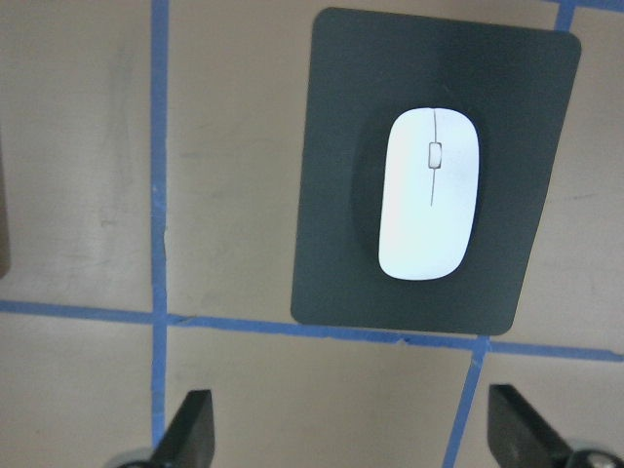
<question>Work out whether pixel (337,429) or pixel (505,219) is the more distant one.</question>
<answer>pixel (337,429)</answer>
<question>Seen from the camera, which is farther off, pixel (438,31) or pixel (143,299)?</question>
<answer>pixel (143,299)</answer>
<question>nearer the camera? pixel (401,374) or pixel (173,128)</question>
<answer>pixel (173,128)</answer>
<question>Report the depth value at pixel (48,257). I need it in centimetres. Number only.</question>
<answer>30.7</answer>
